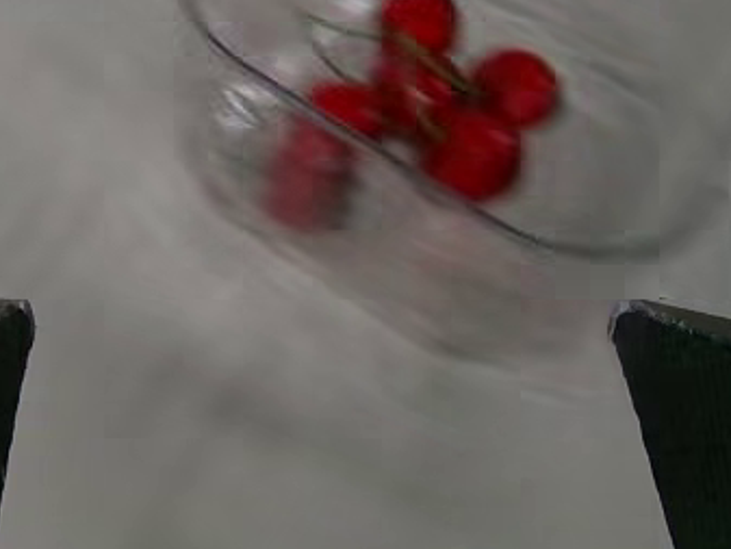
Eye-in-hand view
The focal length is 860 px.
pixel (727,513) distance from viewpoint - 8.4 cm
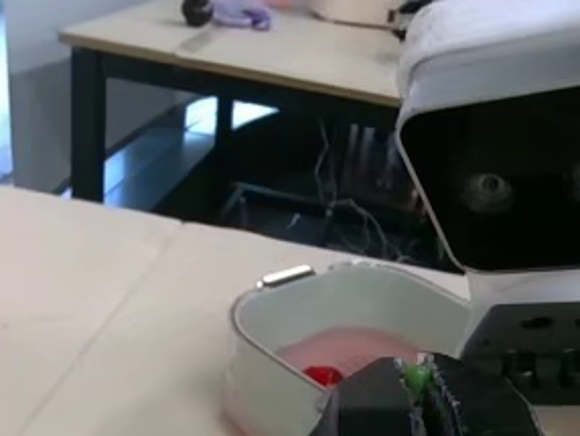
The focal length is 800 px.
pixel (11,388) distance from viewpoint - 47.4 cm
